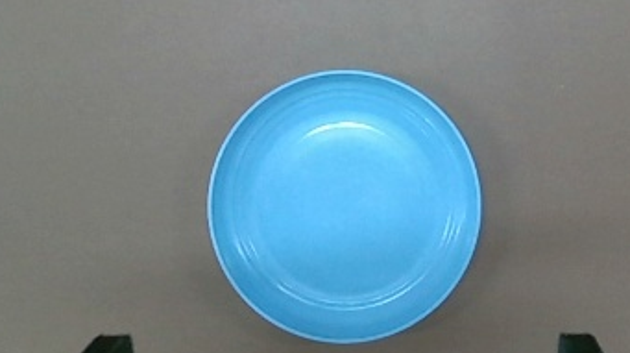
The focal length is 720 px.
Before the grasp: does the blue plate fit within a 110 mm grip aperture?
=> no
